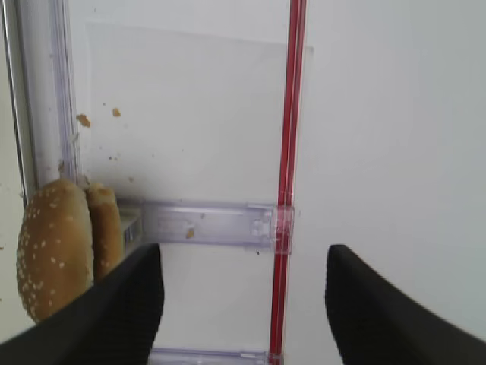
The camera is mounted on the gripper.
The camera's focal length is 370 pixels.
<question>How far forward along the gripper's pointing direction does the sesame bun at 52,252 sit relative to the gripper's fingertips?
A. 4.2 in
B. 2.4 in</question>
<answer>B</answer>
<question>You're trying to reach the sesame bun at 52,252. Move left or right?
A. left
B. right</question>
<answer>A</answer>
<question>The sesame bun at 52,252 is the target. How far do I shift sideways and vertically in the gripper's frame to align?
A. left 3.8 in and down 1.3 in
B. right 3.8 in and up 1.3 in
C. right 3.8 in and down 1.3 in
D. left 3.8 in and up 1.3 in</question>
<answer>A</answer>
